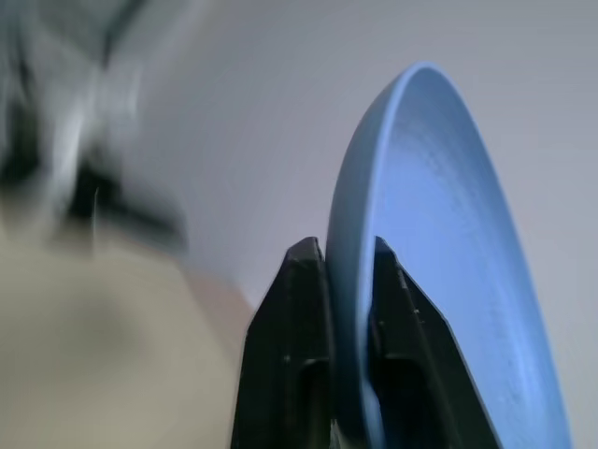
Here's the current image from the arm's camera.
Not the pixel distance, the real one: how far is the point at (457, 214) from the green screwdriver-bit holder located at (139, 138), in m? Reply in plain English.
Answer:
I can't tell, because I don't see any green screwdriver-bit holder.
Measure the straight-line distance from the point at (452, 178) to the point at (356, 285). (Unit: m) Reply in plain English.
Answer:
Around 0.133 m, point to point.
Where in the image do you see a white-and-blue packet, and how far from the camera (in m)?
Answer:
I don't see the white-and-blue packet anywhere in the frame.
